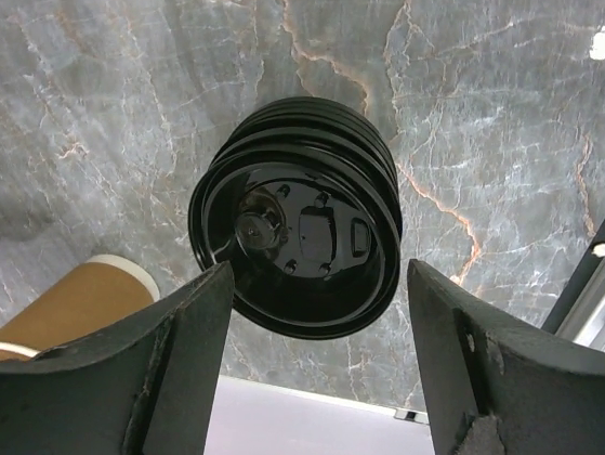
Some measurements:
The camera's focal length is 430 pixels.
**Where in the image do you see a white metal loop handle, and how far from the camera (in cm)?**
The camera can't see the white metal loop handle from here.

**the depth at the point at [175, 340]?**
9.4 cm.

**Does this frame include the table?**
Yes.

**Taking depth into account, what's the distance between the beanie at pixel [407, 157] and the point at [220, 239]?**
I don't see the beanie anywhere in the frame.

